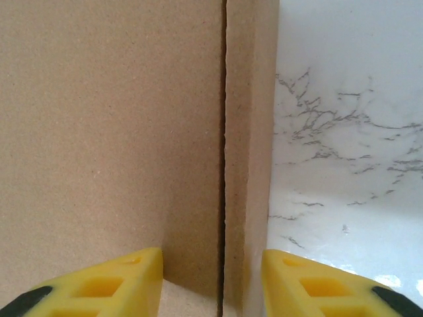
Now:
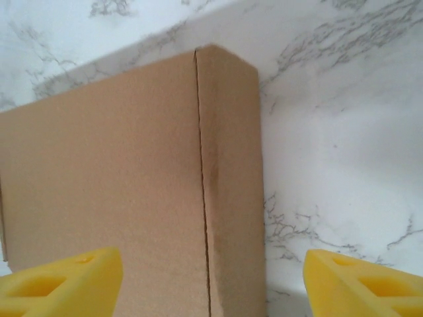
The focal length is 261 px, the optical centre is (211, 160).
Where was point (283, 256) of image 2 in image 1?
[317, 155]
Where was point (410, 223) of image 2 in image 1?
out of view
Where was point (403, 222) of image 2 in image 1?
out of view
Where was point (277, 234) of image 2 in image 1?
[310, 127]
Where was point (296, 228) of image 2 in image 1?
[338, 114]
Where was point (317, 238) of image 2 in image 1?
[368, 121]
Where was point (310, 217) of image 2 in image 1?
[359, 95]
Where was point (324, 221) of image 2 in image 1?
[379, 97]
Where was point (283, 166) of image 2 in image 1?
[324, 28]
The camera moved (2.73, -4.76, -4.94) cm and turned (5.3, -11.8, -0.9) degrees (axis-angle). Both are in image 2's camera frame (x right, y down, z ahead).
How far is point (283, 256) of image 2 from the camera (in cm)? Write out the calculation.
In image 1: (317, 155)
Lens distortion: small
Corrected for the turn = (317, 155) rotated by (-5.3, 11.8, 0.9) degrees = (387, 182)
Disparity in x = 387 − 283 = 104 px
Pixels from centre = 387 − 211 = 176 px
Depth = (focal length × move right − pixels from centre × move ahead) ÷ disparity = (261 × 2.73 − 176 × (-4.94)) ÷ 104 = (712.53 − (-869.44)) ÷ 104 = 1581.97 ÷ 104 = 15.2 cm
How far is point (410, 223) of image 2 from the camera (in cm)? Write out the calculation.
In image 1: out of view, so can't triangulate
Estimated depth ≈ 11.7 cm
